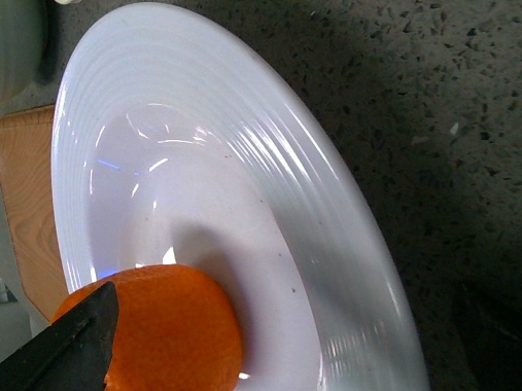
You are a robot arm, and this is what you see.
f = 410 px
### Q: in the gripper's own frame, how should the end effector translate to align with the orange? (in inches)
left 1.2, down 1.7

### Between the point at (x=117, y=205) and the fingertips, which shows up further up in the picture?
the point at (x=117, y=205)

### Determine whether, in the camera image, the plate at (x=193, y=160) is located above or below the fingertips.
above

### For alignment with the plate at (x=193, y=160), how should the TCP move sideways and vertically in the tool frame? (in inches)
left 1.1, up 0.1

